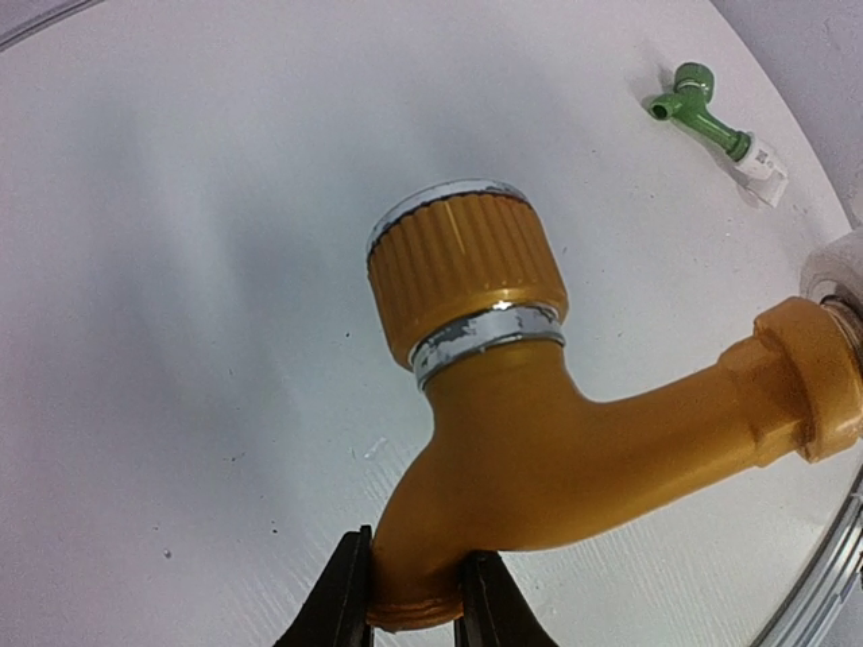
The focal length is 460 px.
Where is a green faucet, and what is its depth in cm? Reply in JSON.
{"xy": [684, 104], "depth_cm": 31.5}
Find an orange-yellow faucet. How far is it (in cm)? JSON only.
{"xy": [529, 465], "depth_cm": 7.0}
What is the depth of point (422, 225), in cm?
8.1
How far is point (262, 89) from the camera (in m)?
0.25
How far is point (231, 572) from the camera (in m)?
0.19
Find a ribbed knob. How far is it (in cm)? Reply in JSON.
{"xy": [460, 250], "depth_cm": 7.8}
